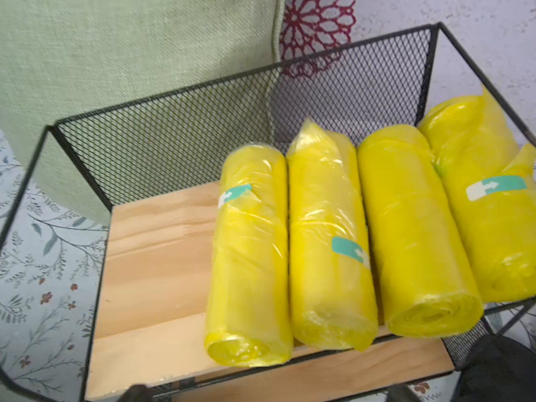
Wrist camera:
Which of the teal sticker at (493, 184) or the label at (238, 190) would come nearer the other if slid rightward in the camera's view? the label
If a level laser beam moves downward across the image from its top, which of the label at (238, 190) or the yellow roll at (247, 320) does it cross first? the label
Which side of the teal sticker at (493, 184) do I nudge, right or left, so it ends up farther from the middle of the image? left
